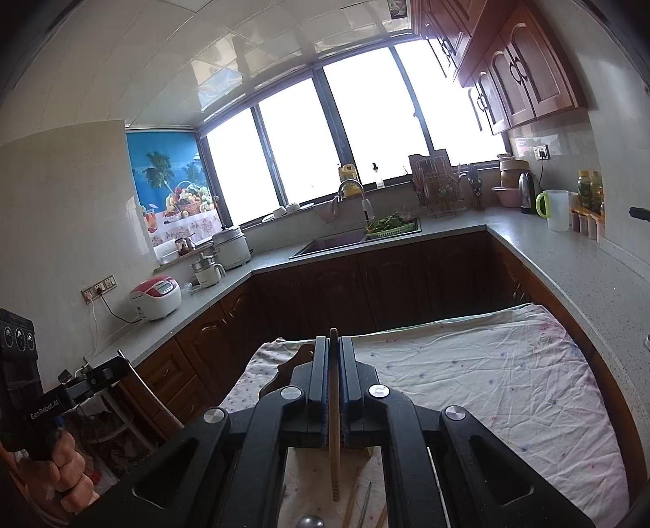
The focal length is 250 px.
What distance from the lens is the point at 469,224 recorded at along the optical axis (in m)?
1.11

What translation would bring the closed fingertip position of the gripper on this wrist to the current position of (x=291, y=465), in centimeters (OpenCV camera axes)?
(-6.5, 27.1, 19.7)

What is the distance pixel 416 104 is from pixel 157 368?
2.33 m

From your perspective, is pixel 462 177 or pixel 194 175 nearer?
pixel 462 177

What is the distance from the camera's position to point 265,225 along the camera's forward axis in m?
2.09

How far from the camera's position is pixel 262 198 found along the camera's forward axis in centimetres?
220.3

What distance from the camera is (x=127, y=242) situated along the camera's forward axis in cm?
124.9

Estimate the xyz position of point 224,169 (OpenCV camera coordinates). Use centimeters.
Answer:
(-106.2, -110.0, 219.2)

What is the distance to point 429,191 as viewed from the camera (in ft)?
4.62

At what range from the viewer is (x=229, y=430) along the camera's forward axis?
6.2cm

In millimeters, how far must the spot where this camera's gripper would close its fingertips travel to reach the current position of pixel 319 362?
31

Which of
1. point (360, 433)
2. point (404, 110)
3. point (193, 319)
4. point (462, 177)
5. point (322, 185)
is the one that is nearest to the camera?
point (360, 433)

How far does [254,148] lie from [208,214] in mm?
766

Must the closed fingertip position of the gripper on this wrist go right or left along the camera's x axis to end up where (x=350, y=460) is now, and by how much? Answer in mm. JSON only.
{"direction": "right", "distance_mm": 30}

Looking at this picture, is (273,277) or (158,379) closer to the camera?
(158,379)

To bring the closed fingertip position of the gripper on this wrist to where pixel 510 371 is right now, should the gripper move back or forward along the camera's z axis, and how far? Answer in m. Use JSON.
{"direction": "forward", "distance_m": 0.224}

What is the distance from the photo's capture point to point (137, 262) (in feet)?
4.32

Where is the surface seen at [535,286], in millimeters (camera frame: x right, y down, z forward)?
(617, 24, 566)

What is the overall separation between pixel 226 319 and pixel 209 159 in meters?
1.77

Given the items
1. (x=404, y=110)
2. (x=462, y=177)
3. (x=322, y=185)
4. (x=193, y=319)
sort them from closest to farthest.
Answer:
(x=193, y=319), (x=462, y=177), (x=404, y=110), (x=322, y=185)

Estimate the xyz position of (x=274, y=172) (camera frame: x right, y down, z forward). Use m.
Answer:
(-0.504, -0.956, 2.060)

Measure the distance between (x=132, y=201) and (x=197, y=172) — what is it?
0.90 meters

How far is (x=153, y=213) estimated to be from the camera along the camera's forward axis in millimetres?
1562

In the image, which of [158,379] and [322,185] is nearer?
[158,379]

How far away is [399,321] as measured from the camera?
1423 millimetres

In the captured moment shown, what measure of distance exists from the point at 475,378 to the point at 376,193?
1516mm

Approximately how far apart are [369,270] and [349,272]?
108 mm
